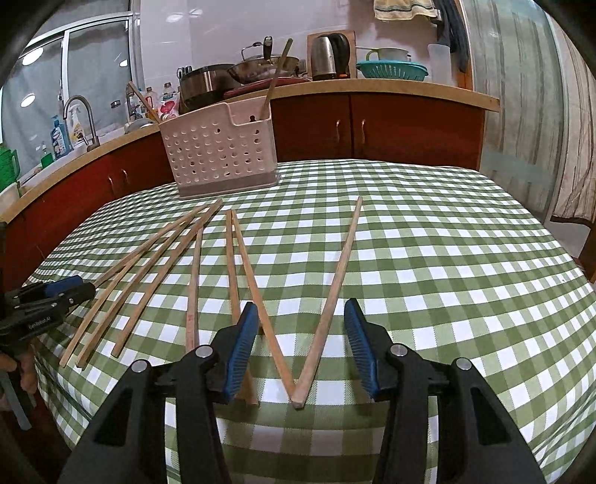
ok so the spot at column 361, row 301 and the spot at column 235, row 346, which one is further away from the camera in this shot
The spot at column 361, row 301

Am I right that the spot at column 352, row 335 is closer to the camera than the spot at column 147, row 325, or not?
Yes

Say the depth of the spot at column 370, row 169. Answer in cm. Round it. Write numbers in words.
Thirty-seven centimetres

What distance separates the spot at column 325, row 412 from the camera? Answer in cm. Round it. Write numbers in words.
Nine centimetres

